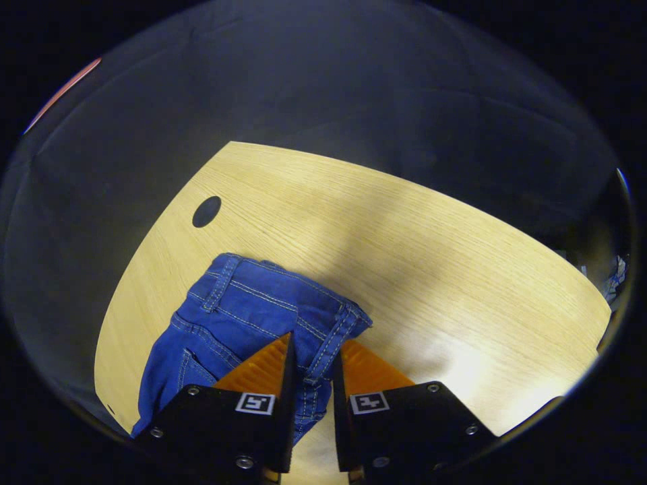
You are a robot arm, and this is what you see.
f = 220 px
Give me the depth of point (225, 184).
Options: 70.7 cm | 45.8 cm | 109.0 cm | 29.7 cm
29.7 cm
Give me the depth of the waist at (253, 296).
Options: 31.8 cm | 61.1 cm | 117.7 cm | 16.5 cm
16.5 cm
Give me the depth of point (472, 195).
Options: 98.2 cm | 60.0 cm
60.0 cm
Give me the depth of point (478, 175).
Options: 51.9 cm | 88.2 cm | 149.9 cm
51.9 cm
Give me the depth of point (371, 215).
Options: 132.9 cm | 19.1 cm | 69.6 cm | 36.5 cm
19.1 cm
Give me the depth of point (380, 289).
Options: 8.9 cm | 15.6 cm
15.6 cm
